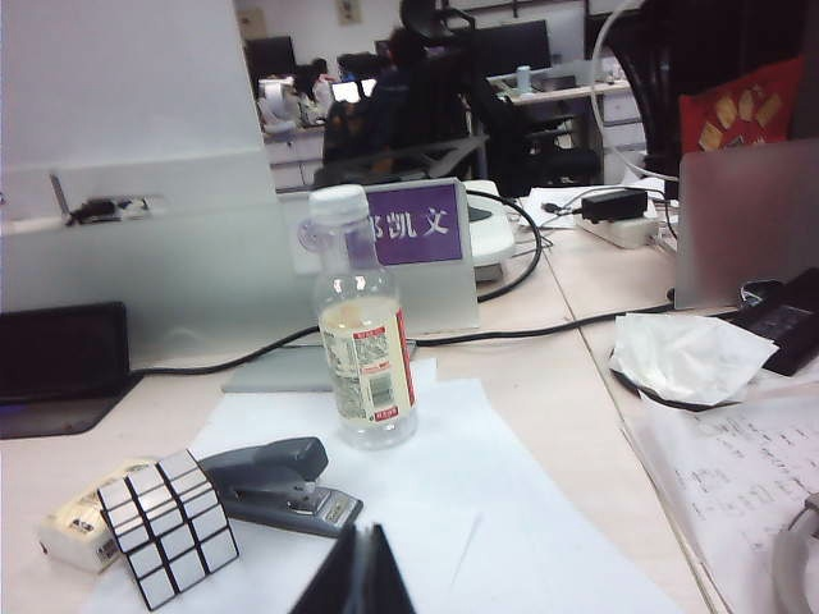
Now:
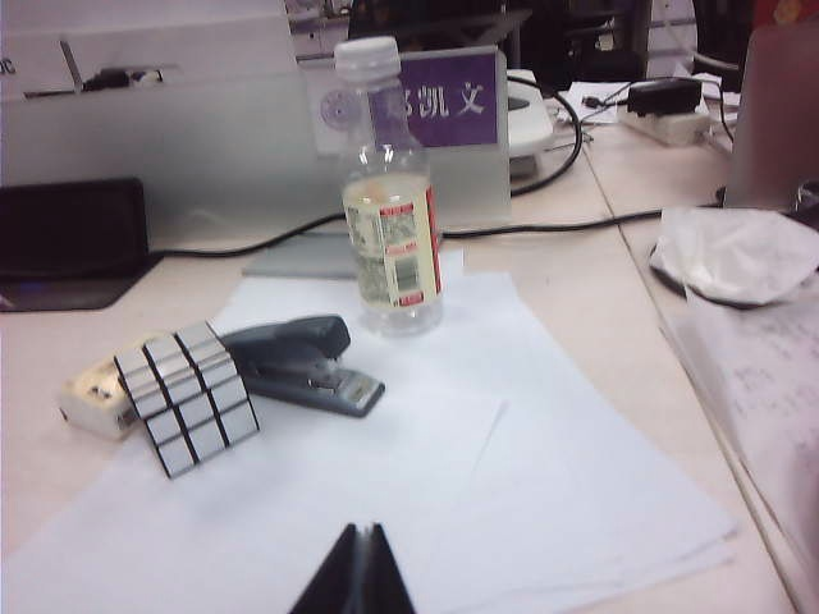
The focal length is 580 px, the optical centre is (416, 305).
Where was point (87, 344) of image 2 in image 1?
[68, 471]
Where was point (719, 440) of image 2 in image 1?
[681, 544]
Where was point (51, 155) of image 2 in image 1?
[38, 283]
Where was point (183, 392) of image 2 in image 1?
[165, 524]
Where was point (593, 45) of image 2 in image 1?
[552, 144]
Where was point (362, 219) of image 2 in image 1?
[337, 342]
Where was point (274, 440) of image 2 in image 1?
[254, 565]
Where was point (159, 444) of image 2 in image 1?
[140, 578]
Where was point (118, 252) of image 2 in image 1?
[100, 374]
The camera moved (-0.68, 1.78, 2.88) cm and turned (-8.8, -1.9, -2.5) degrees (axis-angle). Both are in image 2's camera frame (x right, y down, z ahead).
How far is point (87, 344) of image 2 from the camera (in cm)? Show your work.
Same point in image 1: (68, 471)
Lens distortion: small
With the camera's turn undone = (68, 471) rotated by (8.8, 1.9, 2.5) degrees = (99, 362)
Disparity in y = 362 - 344 = 18 px
Pixels from centre = 362 - 305 = 57 px
Depth = (focal length * move down - pixels from centre * move ahead) / disparity = (580 * 1.78 - 57 * 2.88) / 18 = (1032.4 - 164.16) / 18 = 868.24 / 18 = 48.2 cm
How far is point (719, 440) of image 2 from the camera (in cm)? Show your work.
Same point in image 1: (681, 544)
Lens distortion: small
With the camera's turn undone = (681, 544) rotated by (8.8, 1.9, 2.5) degrees = (682, 459)
Disparity in x = 682 - 719 = -37 px
Pixels from centre = 682 - 416 = 266 px
Depth = (focal length * move right - pixels from centre * move ahead) / disparity = (580 * (-0.68) - 266 * 2.88) / (-37) = (-394.4 - 766.08) / (-37) = -1160.48 / (-37) = 31.4 cm
